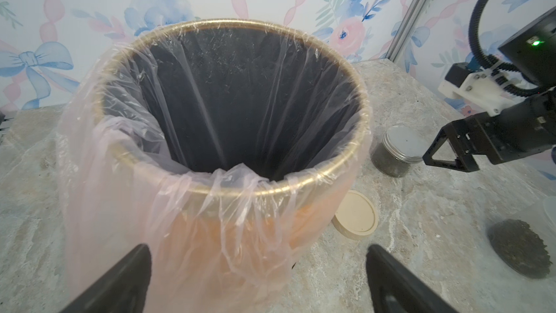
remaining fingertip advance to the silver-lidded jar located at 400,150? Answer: Depth-wise, along the approach, the silver-lidded jar located at 400,150 lies in front of the fingers by 29.5 centimetres.
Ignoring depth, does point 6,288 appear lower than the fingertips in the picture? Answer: Yes.
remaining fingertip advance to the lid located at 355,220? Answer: Depth-wise, along the approach, the lid located at 355,220 lies in front of the fingers by 20.6 centimetres.
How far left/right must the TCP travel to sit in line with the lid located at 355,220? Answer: The off-center distance of the lid located at 355,220 from the gripper centerline is 15.9 centimetres right.
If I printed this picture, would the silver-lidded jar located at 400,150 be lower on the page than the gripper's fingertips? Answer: No.
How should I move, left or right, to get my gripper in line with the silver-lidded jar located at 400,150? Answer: The side of the gripper that the silver-lidded jar located at 400,150 is on is the right.
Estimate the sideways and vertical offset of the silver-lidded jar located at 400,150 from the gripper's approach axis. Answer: To line the gripper up with the silver-lidded jar located at 400,150 in its own frame, it should move 26.5 centimetres right and 13.5 centimetres down.
